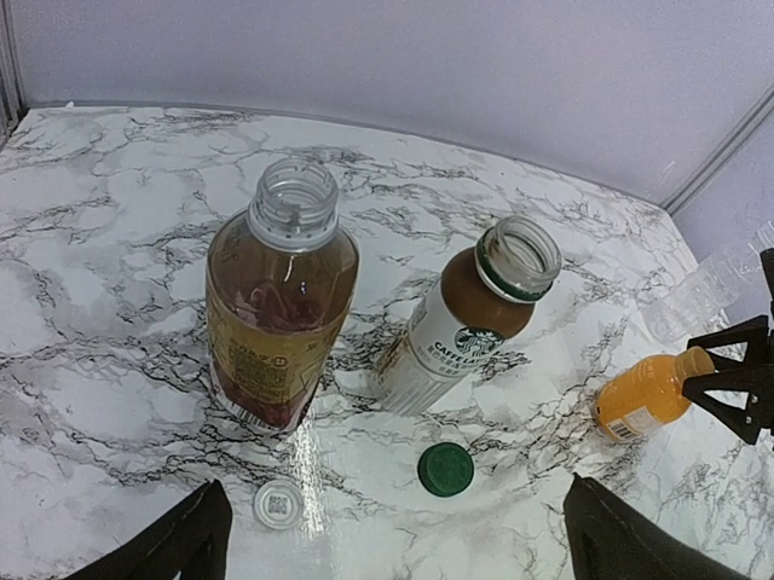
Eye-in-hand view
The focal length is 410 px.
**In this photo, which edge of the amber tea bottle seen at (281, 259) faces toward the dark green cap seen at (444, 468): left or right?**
right

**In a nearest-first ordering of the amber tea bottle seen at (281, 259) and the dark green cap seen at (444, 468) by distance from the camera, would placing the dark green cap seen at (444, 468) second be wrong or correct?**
correct

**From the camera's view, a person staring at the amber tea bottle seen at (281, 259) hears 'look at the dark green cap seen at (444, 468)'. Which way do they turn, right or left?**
right

